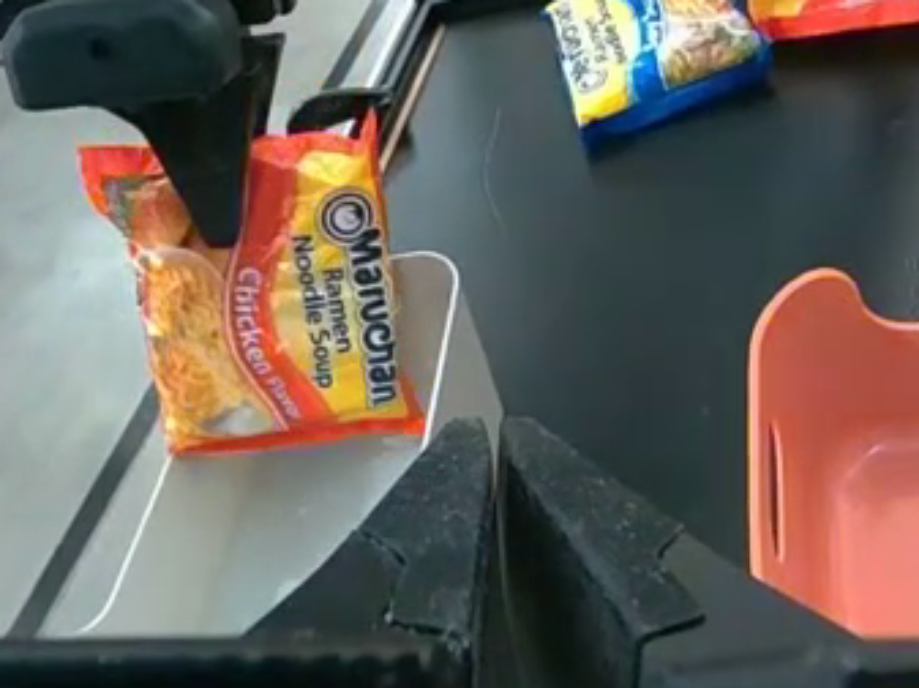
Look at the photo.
How far to go forward till I'm level with the orange-red Maruchan packet seen at 268,309?
A. 212mm B. 305mm
Answer: A
Which way is the orange-red Maruchan packet seen at 268,309 from the fingertips, left or right, and how far?
A. 64mm right B. 64mm left
Answer: B
